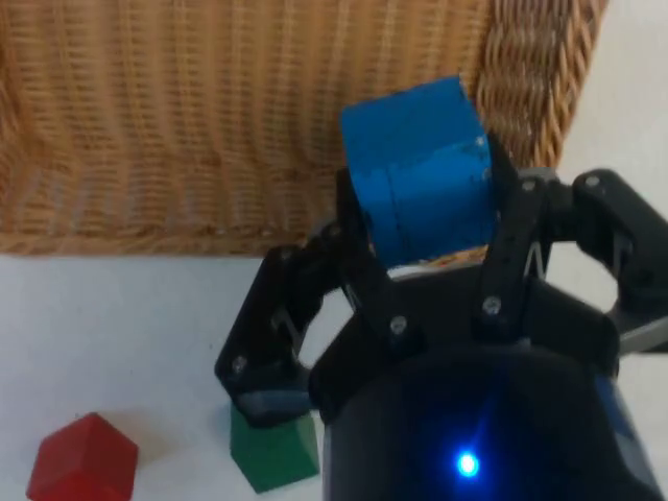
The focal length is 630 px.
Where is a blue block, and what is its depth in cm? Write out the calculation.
Pixel: (428, 187)
Endpoints: (356, 193), (488, 154)
Size in the image = √((488 - 356)² + (193 - 154)²) = 138 px
Physical size ≈ 4.1 cm
Distance = focal length × physical size / size in the image = 630 × 4.1 / 138 = 18.7 cm
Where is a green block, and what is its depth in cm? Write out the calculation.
Pixel: (275, 458)
Endpoints: (231, 449), (316, 449)
Size in the image = 316 - 231 = 85 px
Physical size ≈ 6.2 cm
Distance = focal length × physical size / size in the image = 630 × 6.2 / 85 = 46.0 cm
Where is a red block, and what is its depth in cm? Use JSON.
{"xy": [87, 461], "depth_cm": 42.6}
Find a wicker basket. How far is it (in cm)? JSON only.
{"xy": [170, 125], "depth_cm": 33.4}
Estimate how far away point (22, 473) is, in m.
0.487
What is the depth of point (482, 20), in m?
0.325
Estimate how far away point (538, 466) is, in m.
0.101
